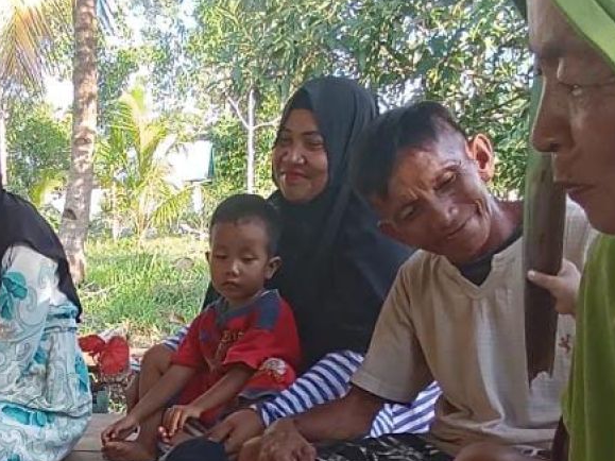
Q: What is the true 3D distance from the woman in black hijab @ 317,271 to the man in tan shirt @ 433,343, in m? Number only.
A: 0.49
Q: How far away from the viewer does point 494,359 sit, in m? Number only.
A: 2.05
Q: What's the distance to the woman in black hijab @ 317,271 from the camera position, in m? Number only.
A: 2.57
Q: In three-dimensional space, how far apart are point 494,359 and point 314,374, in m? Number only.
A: 0.52
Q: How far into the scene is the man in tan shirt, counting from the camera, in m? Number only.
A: 2.13
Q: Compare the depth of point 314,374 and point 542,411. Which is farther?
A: point 314,374
